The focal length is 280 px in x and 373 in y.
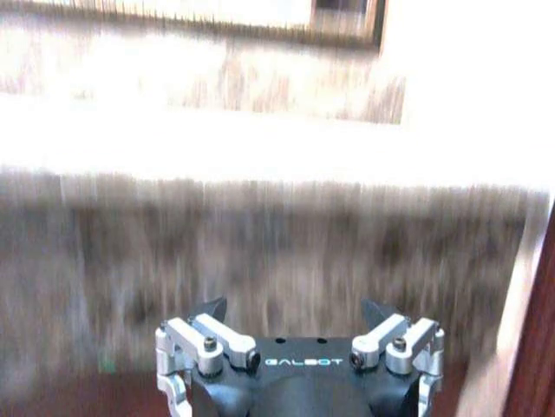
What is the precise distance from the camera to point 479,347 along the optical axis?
1.350 ft

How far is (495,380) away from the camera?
0.403 meters

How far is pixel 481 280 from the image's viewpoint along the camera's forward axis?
38.4 centimetres

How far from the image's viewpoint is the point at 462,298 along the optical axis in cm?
38.6
